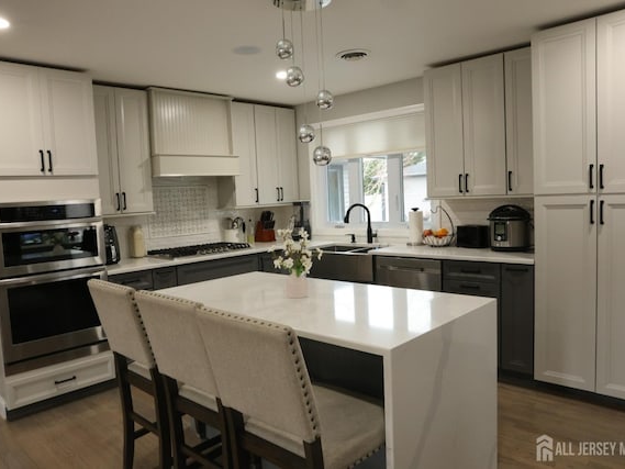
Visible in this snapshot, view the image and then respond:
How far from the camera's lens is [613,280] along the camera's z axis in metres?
2.97

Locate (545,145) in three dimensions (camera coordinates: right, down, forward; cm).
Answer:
(150, -58, 317)

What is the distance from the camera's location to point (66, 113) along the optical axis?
3402mm

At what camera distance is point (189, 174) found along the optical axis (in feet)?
14.2

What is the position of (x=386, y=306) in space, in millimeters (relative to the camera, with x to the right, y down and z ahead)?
(325, 320, 2147)

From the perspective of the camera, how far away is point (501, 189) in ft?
12.1

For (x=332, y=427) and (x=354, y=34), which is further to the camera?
(x=354, y=34)

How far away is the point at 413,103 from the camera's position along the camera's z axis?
4.38 m

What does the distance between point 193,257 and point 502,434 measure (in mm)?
2593

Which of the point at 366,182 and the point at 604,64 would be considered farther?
the point at 366,182

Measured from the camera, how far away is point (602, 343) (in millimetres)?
3028

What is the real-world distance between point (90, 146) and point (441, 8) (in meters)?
2.57

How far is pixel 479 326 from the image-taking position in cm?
206

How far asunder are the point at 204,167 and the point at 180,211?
57 cm

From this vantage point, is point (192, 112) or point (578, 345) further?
point (192, 112)

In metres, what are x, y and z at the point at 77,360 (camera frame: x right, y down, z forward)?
(-1.69, 0.91, 3.44)

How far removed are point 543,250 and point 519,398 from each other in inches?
39.0

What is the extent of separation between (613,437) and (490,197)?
178cm

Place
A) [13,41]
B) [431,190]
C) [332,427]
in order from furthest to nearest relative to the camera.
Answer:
[431,190] → [13,41] → [332,427]

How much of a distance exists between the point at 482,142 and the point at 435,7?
132 cm

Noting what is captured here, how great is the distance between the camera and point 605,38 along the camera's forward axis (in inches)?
114

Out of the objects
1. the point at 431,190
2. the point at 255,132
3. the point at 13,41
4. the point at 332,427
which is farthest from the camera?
the point at 255,132

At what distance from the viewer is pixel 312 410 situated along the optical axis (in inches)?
59.4
